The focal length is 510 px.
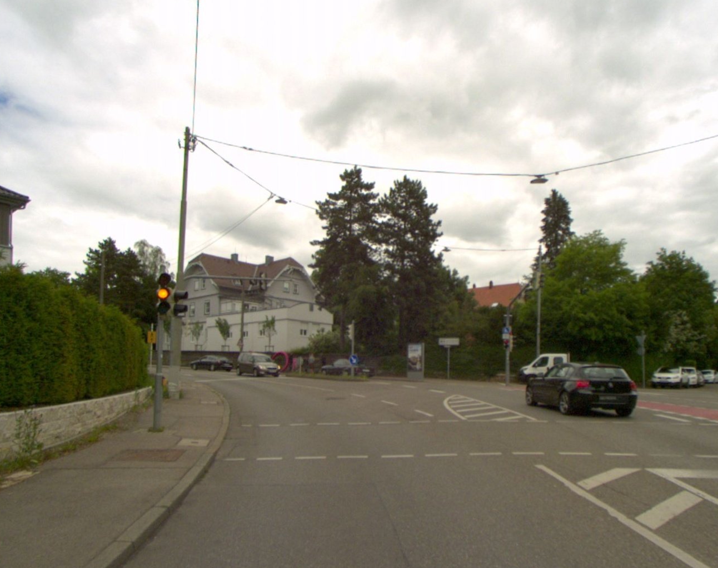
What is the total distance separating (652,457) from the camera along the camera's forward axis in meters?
8.04

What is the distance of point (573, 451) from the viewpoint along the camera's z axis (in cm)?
853

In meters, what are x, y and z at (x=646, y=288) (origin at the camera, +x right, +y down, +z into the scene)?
(20.52, 0.42, 35.98)

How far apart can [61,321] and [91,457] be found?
3184 mm

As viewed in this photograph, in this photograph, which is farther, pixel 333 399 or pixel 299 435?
pixel 333 399

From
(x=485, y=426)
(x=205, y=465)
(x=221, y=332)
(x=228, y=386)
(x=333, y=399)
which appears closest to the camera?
(x=205, y=465)

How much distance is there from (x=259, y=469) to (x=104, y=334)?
6841mm

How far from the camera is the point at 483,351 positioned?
123ft

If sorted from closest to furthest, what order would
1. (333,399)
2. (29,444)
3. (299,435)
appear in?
(29,444), (299,435), (333,399)

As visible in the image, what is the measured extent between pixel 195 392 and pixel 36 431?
46.7ft

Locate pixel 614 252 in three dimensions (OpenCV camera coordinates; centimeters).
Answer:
(1866, -214, 3723)

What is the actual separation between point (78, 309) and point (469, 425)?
9.10m

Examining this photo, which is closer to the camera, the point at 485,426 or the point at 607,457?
the point at 607,457

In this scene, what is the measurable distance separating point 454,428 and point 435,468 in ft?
13.4

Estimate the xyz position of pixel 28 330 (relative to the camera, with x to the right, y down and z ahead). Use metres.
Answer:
(-5.43, 0.80, 8.44)

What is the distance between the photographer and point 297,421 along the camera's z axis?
1302 cm

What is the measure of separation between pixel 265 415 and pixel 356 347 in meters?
31.0

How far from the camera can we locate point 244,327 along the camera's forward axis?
196ft

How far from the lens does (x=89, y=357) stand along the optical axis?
11.1 metres

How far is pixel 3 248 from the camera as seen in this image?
28.8 metres

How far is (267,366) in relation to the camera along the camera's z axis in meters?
32.0

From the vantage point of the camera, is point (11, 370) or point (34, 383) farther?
point (34, 383)

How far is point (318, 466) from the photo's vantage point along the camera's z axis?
7659mm
